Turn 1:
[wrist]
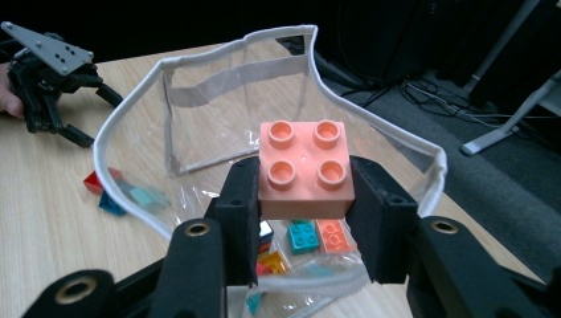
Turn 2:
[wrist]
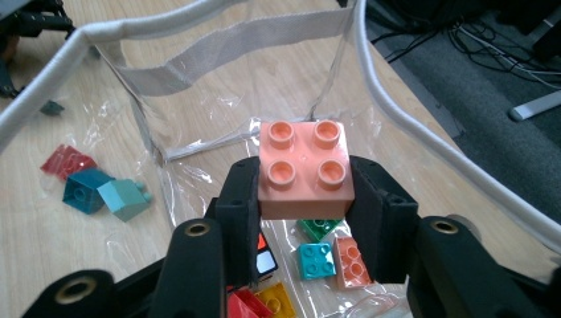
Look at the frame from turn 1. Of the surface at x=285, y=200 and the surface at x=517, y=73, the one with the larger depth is the surface at x=517, y=73.
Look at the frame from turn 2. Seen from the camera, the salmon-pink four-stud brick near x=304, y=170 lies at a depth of 101mm.
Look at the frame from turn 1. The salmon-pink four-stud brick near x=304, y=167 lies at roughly 104mm from the camera.
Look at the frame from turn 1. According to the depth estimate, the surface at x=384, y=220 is 73mm from the camera.
